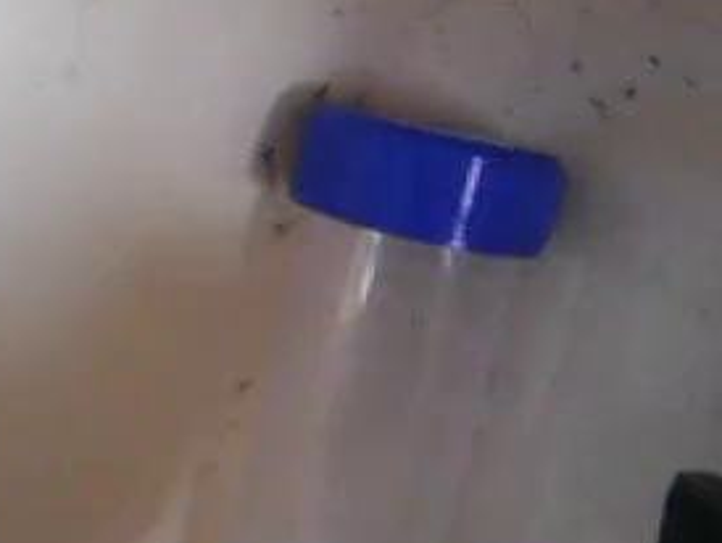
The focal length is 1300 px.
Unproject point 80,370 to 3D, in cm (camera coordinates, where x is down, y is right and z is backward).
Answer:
(1.2, -3.5, -15.9)

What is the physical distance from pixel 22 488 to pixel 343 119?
2.37 inches

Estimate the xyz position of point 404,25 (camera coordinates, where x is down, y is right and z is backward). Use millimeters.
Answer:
(-34, 6, -176)

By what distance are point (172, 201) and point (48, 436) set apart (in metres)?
0.033

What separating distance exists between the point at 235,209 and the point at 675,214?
5.7 cm

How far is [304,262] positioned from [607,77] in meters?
0.049

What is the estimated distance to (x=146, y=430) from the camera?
0.567 ft

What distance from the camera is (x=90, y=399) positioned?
0.162 m

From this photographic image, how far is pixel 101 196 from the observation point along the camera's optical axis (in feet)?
0.501

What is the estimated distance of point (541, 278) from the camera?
175 millimetres

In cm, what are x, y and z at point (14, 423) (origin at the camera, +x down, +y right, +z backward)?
(1.8, -4.1, -15.2)

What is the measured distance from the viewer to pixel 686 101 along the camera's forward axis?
0.167 metres

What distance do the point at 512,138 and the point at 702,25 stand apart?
0.095ft

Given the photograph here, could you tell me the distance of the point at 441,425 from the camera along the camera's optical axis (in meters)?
0.180

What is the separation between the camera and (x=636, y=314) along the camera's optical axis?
169mm

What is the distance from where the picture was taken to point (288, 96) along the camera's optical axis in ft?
0.564

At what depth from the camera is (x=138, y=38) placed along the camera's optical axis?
0.145m

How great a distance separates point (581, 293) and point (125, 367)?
0.198 ft
